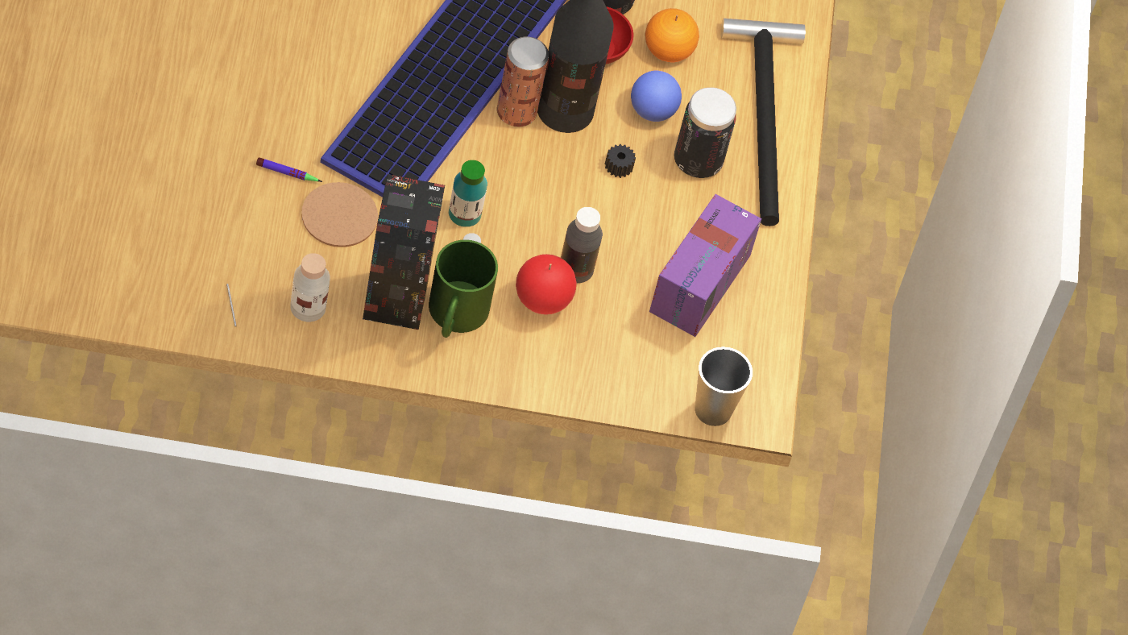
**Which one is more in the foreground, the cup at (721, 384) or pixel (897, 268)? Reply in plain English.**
Of the two, the cup at (721, 384) and pixel (897, 268), the one nearest the camera is the cup at (721, 384).

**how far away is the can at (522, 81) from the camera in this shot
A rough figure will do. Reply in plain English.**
From the lens, the can at (522, 81) is about 480 centimeters away.

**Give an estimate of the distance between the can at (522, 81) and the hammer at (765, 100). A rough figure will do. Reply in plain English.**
The real-world distance between the can at (522, 81) and the hammer at (765, 100) is approximately 35 centimeters.

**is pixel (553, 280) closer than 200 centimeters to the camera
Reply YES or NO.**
NO

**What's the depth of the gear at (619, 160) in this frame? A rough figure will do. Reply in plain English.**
From the viewpoint of this photo, the gear at (619, 160) is 485 centimeters away.

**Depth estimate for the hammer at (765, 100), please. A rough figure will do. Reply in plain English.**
From where the picture was taken, the hammer at (765, 100) is about 493 centimeters away.

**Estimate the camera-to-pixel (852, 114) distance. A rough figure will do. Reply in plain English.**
The camera is separated from pixel (852, 114) by 588 centimeters.

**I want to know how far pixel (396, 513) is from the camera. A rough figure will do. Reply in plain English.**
From the viewpoint of this photo, pixel (396, 513) is 431 centimeters away.

